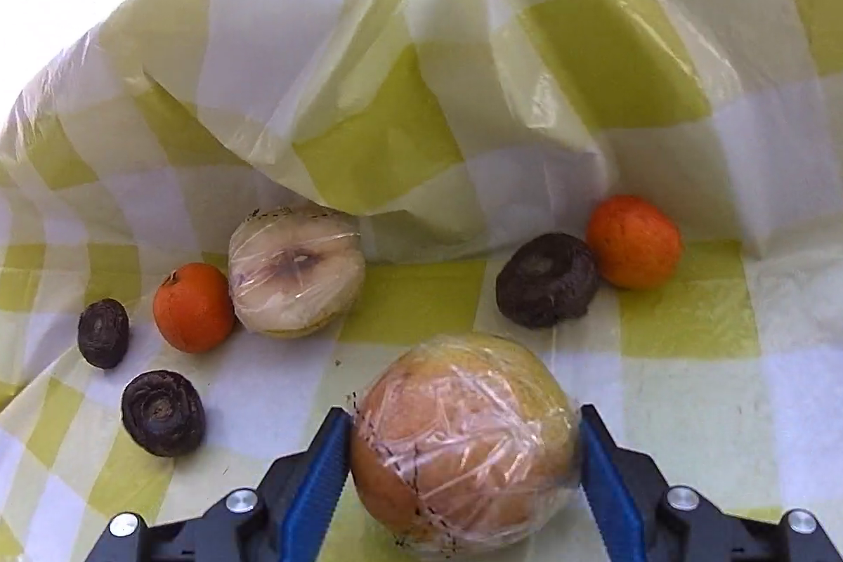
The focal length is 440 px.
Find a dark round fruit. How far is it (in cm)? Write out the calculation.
Location: (549, 281)
Endpoints: (496, 296), (596, 265)
Apparent size = sqrt((596 - 496)^2 + (296 - 265)^2) = 105 px
Real size: about 4.2 cm
Distance from the camera = focal length * real size / apparent size = 440 * 4.2 / 105 = 17.6 cm
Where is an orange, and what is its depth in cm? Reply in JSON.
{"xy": [635, 243], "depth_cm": 15.8}
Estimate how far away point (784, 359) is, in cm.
14.1
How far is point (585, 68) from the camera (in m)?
0.12
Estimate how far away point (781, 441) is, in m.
0.12
